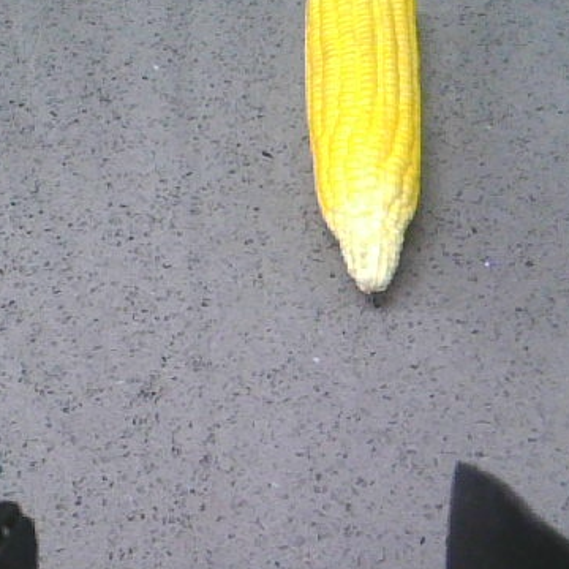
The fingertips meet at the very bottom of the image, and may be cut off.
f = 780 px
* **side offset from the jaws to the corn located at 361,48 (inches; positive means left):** -2
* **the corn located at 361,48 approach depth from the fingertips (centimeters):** 26
